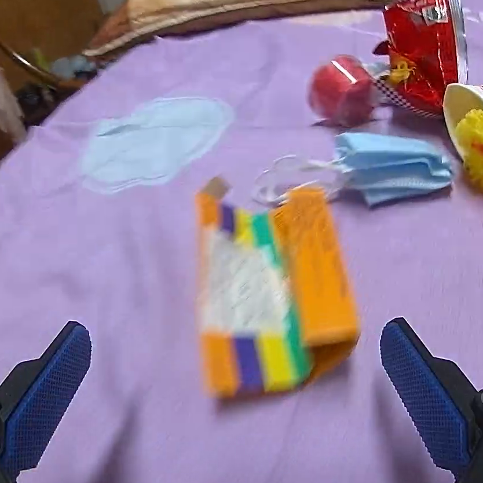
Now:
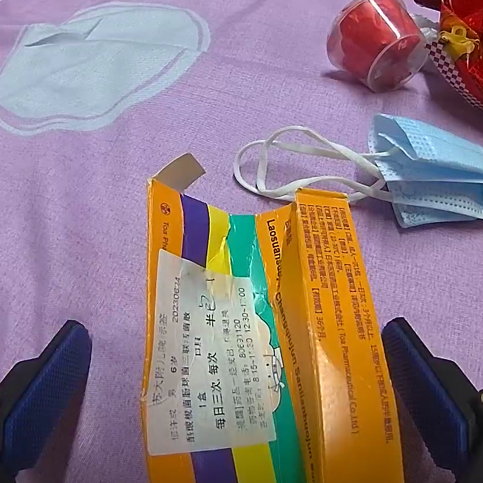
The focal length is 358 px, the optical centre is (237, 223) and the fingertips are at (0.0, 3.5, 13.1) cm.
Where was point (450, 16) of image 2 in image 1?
[395, 56]
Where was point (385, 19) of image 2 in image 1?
[344, 72]
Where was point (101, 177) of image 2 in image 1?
[170, 210]
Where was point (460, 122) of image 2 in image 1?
[415, 131]
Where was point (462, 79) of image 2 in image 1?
[406, 99]
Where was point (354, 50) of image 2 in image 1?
[325, 101]
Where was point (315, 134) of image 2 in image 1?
[300, 158]
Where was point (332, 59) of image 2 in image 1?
[316, 112]
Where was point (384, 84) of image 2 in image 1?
[354, 120]
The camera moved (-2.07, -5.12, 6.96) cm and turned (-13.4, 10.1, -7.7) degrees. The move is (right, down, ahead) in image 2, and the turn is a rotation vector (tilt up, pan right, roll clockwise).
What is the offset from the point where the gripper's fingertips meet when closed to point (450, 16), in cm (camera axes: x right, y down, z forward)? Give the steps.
Same point in image 1: (395, 56)
Lens distortion: too large to triangulate
Depth ≈ 15.9 cm
Right of the camera ≈ 12.8 cm
Down from the camera ≈ -12.4 cm
Offset = (right, down, depth) − fingertips = (12.8, -12.4, 15.9) − (0.0, 3.5, 13.1) = (12.8, -15.9, 2.8) cm
Between the fingers? no
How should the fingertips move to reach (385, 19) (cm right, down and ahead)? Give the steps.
Same point in image 1: (344, 72)
Lens distortion: too large to triangulate
Depth ≈ 14.8 cm
Right of the camera ≈ 7.5 cm
Down from the camera ≈ -10.3 cm
Offset = (right, down, depth) − fingertips = (7.5, -10.3, 14.8) − (0.0, 3.5, 13.1) = (7.5, -13.8, 1.7) cm
Between the fingers? no
